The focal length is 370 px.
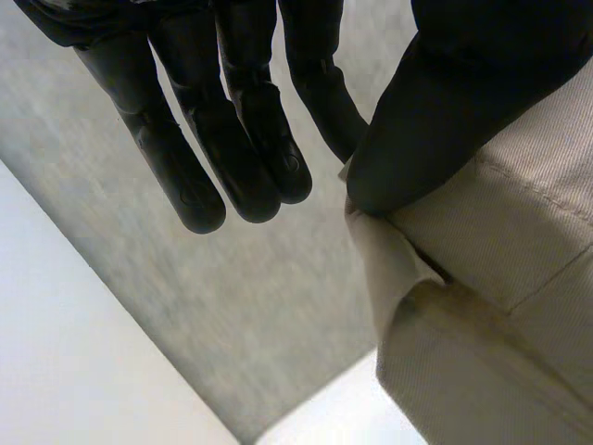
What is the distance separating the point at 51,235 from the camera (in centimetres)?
63.3

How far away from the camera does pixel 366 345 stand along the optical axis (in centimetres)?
70.8

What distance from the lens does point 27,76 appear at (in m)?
0.641

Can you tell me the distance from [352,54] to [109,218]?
538 mm

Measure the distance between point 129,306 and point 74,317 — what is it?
0.135 m

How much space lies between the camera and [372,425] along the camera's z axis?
0.553 meters

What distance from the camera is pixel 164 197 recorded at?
2.196 feet

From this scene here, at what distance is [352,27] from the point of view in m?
0.656

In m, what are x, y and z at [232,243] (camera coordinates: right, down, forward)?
(-0.122, 0.033, 0.682)

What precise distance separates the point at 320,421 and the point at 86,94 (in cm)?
71.6

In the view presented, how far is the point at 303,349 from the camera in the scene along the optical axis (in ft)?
2.314

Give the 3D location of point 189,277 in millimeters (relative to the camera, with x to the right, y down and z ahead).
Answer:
(-203, 98, 685)

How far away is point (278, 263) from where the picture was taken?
2.259 ft

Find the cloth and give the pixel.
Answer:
[501, 306]

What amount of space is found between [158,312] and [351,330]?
370mm
